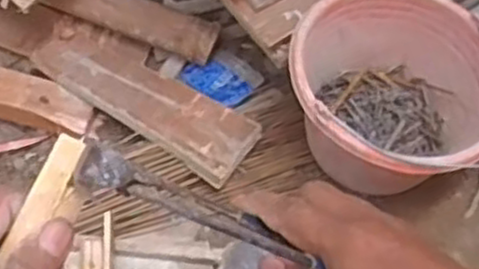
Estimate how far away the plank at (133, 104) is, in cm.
96.5
